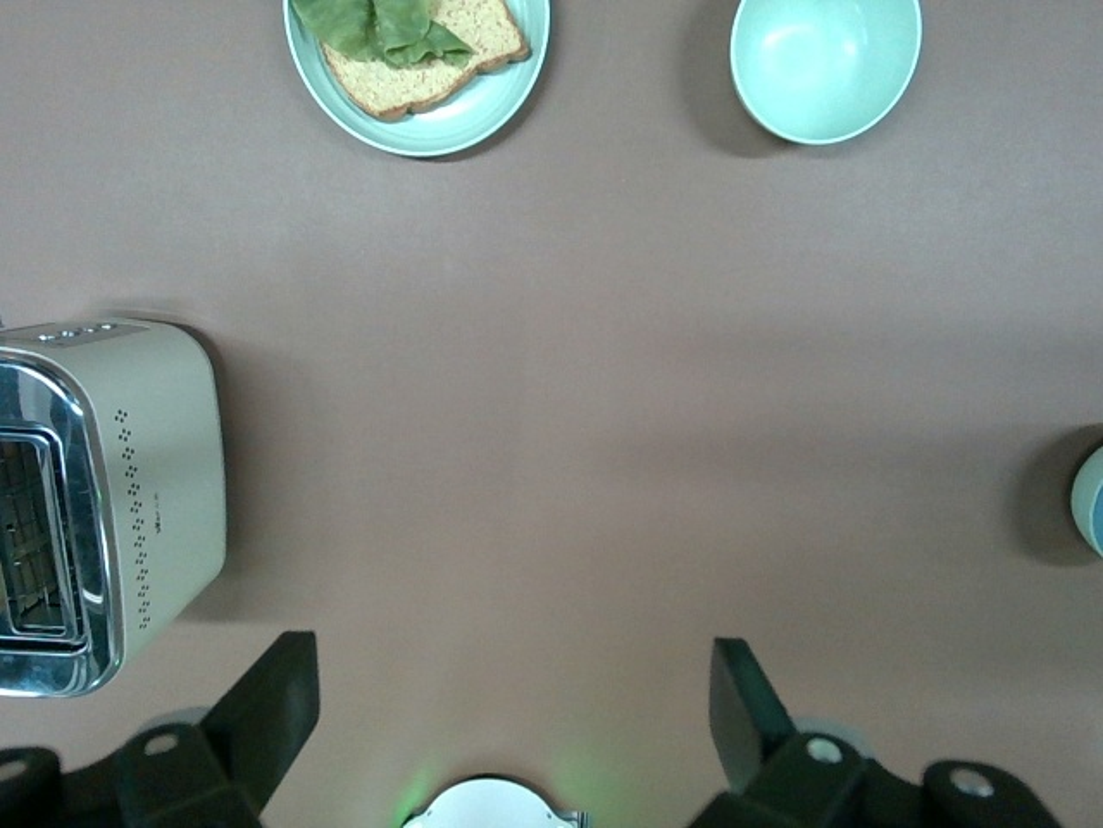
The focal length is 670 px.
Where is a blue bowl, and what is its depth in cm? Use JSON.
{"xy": [821, 68], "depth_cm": 51.7}
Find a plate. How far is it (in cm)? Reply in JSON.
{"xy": [492, 99], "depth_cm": 52.5}
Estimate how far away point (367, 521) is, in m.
0.625
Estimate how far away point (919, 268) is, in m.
0.566
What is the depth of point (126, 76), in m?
0.527
